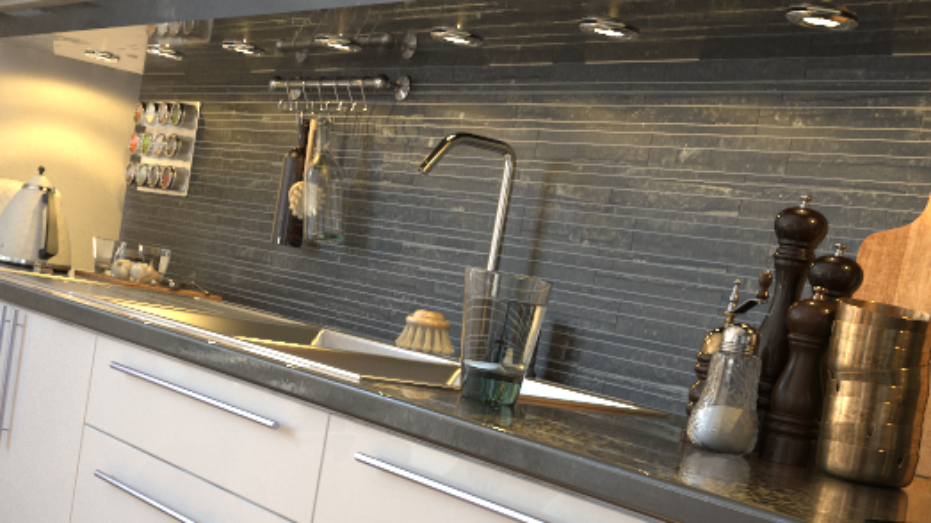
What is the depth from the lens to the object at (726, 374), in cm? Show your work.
Edges: (739, 279), (724, 453)
Physical size across the view ≈ 18.6 cm
Apparent size = √((739 - 724)² + (453 - 279)²) = 175 px
Focal length ≈ 1580 px
Depth = focal length · physical size / apparent size = 1580 · 18.6 / 175 = 167.9 cm
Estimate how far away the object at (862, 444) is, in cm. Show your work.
Edges: (817, 444), (919, 444)
Physical size across the view ≈ 10.3 cm
Apparent size = 919 - 817 = 102 px
Depth = focal length · physical size / apparent size = 1580 · 10.3 / 102 = 159.5 cm
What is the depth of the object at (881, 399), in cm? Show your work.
Edges: (823, 399), (925, 400)
Physical size across the view ≈ 10.2 cm
Apparent size = √((925 - 823)² + (400 - 399)²) = 102 px
Depth = focal length · physical size / apparent size = 1580 · 10.2 / 102 = 158.0 cm
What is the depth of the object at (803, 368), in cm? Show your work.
Edges: (818, 290), (783, 465)
Physical size across the view ≈ 18.5 cm
Apparent size = √((818 - 783)² + (465 - 290)²) = 178 px
Depth = focal length · physical size / apparent size = 1580 · 18.5 / 178 = 164.2 cm
